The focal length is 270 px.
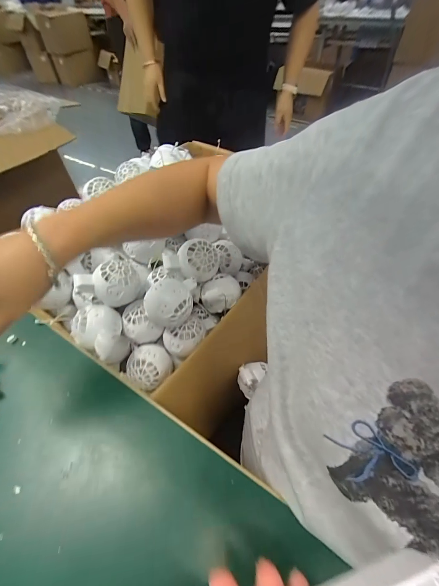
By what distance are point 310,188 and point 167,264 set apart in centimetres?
23.5

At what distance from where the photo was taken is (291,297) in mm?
217

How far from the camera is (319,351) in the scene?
0.608 ft

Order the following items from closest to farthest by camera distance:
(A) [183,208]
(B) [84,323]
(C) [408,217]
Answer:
(C) [408,217] → (A) [183,208] → (B) [84,323]

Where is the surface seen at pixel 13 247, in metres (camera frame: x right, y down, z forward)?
(-0.157, -0.035, 0.205)

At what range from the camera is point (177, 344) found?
370 mm

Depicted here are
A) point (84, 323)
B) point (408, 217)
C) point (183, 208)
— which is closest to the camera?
point (408, 217)

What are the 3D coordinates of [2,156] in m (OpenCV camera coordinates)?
(-0.681, -0.429, 0.847)

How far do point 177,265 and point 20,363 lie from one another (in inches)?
9.35

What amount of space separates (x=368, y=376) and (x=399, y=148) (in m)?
0.136

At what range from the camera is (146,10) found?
660 mm

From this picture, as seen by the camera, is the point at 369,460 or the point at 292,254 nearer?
the point at 369,460

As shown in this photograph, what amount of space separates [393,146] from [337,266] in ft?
0.250

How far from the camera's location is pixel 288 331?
22.2 centimetres

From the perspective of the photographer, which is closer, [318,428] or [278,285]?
[318,428]

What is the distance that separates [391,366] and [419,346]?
19mm

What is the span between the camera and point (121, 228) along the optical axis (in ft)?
0.865

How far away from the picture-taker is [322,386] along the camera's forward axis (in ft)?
0.594

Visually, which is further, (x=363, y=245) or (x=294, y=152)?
(x=294, y=152)

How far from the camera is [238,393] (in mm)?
430

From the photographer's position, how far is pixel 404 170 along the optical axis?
6.09 inches

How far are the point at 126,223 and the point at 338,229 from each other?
0.631 feet

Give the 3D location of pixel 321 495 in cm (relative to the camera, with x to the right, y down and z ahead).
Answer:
(7.9, 15.8, 21.1)
